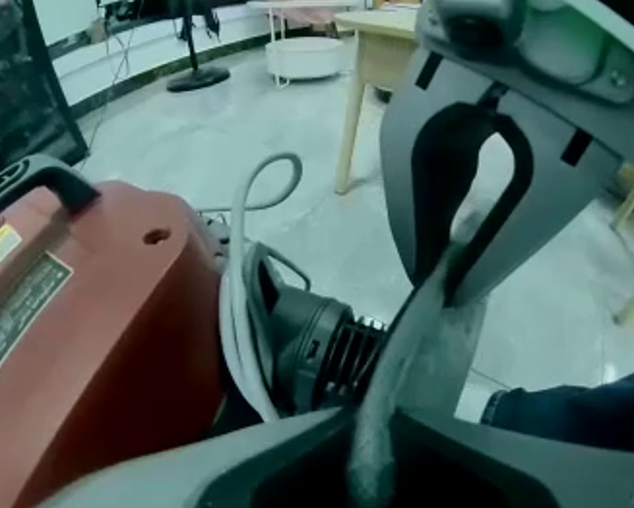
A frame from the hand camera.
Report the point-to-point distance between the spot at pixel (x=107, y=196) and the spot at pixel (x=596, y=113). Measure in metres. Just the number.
0.229

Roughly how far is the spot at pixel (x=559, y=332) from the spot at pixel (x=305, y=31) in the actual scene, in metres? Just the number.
3.377

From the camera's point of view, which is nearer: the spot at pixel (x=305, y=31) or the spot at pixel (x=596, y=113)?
spot at pixel (x=596, y=113)

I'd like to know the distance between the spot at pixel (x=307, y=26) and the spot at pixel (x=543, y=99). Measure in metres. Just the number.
3.489

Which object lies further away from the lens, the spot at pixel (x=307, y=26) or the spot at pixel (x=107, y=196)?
spot at pixel (x=307, y=26)

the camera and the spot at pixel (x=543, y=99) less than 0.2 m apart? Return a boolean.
true

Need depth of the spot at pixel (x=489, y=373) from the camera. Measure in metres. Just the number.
0.470

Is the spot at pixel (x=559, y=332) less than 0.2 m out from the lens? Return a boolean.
false

